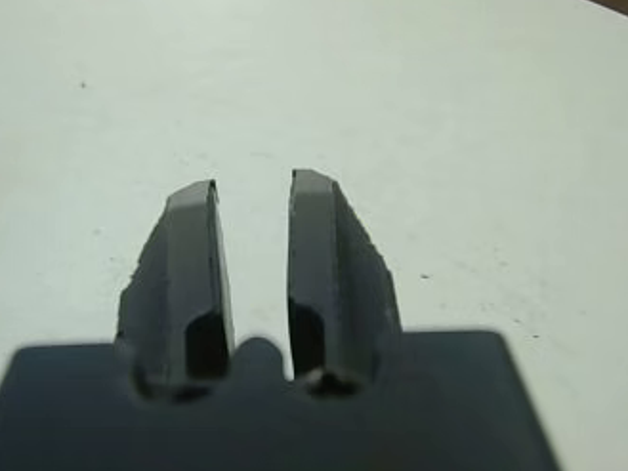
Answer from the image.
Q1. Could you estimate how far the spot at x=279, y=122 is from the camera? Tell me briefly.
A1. The camera is 27.8 centimeters from the spot at x=279, y=122.

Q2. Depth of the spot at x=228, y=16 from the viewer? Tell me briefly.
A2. Its depth is about 34.6 centimeters.

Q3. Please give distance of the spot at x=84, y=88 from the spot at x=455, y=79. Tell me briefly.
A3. ~21.8 centimeters

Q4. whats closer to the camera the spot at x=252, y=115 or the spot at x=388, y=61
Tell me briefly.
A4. The spot at x=252, y=115 is closer to the camera.

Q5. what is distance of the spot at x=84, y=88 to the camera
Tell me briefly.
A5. The camera is 26.1 centimeters from the spot at x=84, y=88.

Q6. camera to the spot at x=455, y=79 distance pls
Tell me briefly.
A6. Approximately 35.2 centimeters.

